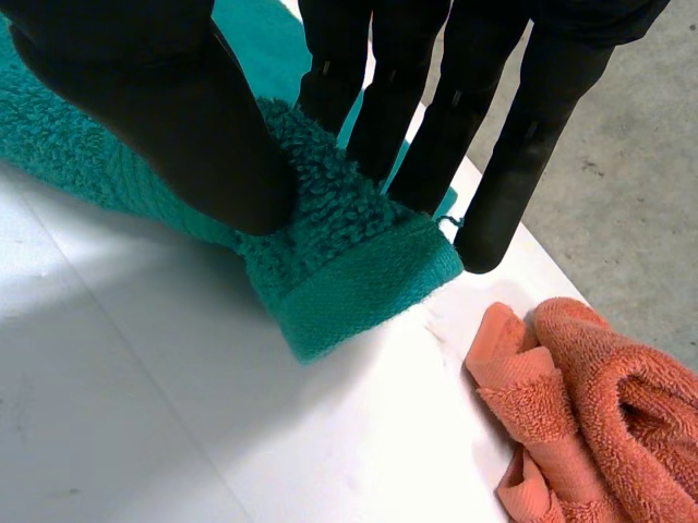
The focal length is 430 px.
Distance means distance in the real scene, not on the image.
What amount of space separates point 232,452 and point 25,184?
0.111 meters

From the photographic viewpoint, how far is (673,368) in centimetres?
20.4

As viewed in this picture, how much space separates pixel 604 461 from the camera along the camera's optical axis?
199 mm

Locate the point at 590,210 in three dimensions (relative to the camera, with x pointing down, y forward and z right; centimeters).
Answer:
(-6.1, 55.3, 31.8)

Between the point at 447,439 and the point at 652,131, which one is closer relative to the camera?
the point at 447,439

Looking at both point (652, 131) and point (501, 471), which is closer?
point (501, 471)

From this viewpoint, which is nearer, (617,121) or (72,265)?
(72,265)

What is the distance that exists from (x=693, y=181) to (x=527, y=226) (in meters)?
0.187

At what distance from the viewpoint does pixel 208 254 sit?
17.0 centimetres

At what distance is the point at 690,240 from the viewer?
50.9cm

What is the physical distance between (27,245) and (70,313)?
2.5cm

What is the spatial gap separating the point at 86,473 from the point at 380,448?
0.362ft

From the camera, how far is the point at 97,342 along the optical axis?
0.428ft

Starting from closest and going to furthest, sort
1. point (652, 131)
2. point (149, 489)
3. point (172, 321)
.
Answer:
1. point (149, 489)
2. point (172, 321)
3. point (652, 131)

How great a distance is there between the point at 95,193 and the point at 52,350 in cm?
5.2

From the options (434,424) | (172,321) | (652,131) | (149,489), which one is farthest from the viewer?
(652,131)

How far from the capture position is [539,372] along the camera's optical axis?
22.3 cm

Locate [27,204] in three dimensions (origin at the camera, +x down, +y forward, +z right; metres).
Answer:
(-0.017, 0.137, -0.102)

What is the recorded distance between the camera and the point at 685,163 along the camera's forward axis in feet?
1.609

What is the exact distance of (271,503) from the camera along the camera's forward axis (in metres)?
0.140

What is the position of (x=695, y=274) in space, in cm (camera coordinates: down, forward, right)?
(2.0, 51.6, 42.5)

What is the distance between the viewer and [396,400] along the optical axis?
0.672 ft

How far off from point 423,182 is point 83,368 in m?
0.116
